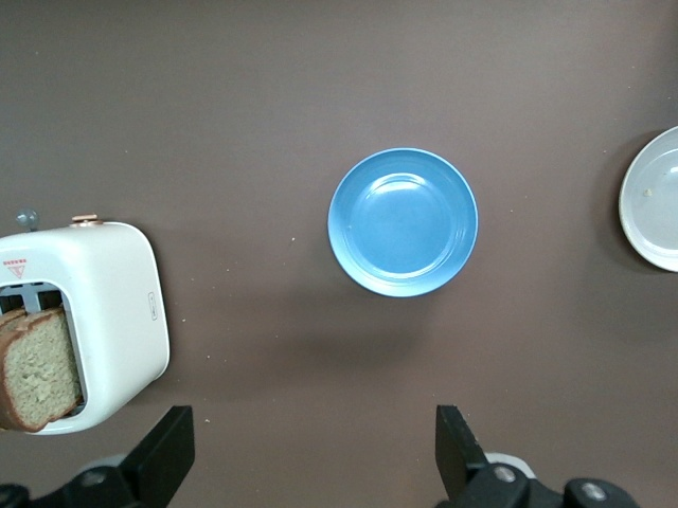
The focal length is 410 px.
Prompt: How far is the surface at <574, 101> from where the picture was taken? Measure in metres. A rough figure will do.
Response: About 0.54 metres.

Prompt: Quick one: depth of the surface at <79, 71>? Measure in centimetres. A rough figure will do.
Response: Maybe 55 centimetres.

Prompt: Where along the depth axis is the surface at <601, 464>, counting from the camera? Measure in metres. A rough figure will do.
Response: That's 0.61 metres.

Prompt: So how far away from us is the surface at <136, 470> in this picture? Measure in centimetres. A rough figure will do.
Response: 11 centimetres or so.

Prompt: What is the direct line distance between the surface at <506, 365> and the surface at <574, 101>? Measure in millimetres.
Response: Looks like 377 millimetres.

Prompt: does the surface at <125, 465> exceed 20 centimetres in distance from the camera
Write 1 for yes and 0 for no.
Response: 0

